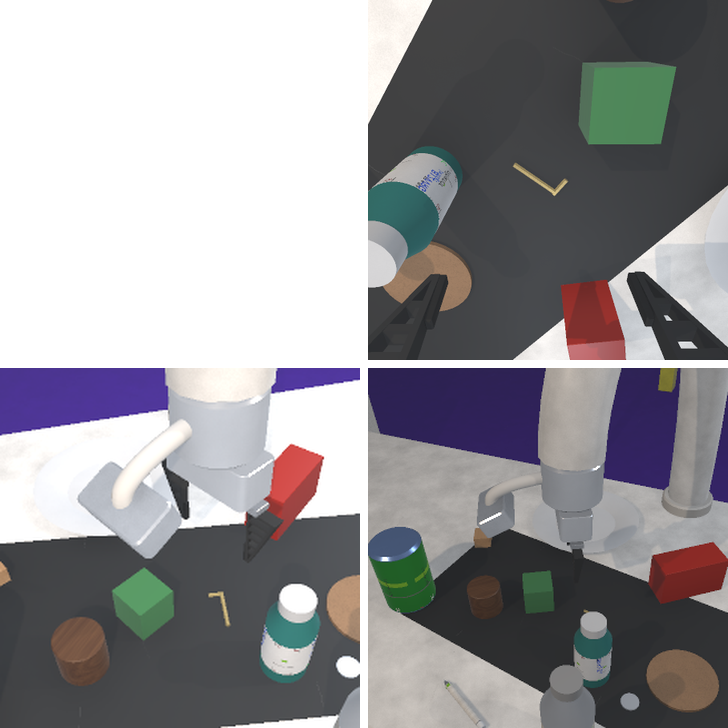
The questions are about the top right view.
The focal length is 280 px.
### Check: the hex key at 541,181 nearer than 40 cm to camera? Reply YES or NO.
YES

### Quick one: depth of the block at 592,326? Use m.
About 0.228 m

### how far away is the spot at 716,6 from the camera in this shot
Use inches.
About 6.8 in

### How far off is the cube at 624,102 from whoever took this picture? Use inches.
About 6.1 in

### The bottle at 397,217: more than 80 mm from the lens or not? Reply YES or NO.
YES

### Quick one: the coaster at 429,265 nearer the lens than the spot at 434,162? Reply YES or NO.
NO

